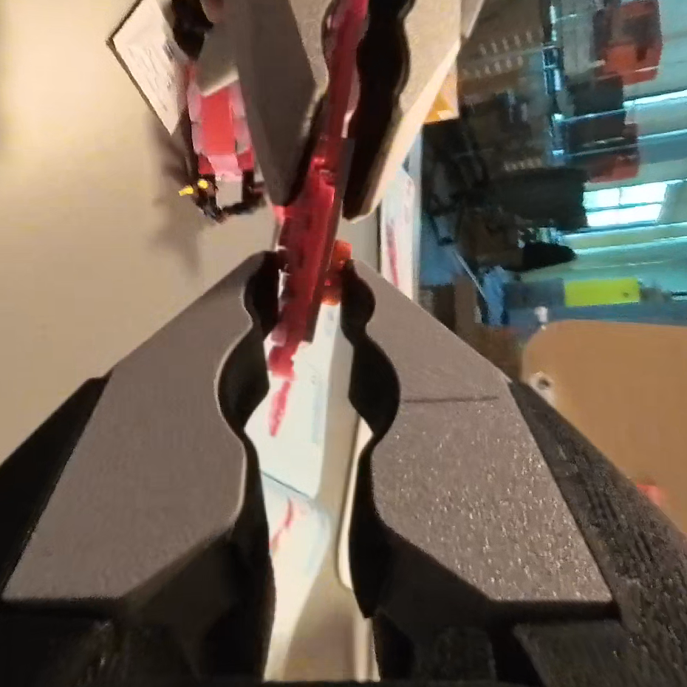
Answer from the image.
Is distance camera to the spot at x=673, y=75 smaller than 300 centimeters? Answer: No
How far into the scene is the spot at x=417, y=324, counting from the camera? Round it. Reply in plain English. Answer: 11 centimeters or so.
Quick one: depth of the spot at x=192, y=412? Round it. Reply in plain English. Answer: Around 9 centimeters.
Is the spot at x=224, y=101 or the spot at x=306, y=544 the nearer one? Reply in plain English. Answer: The spot at x=224, y=101 is closer.
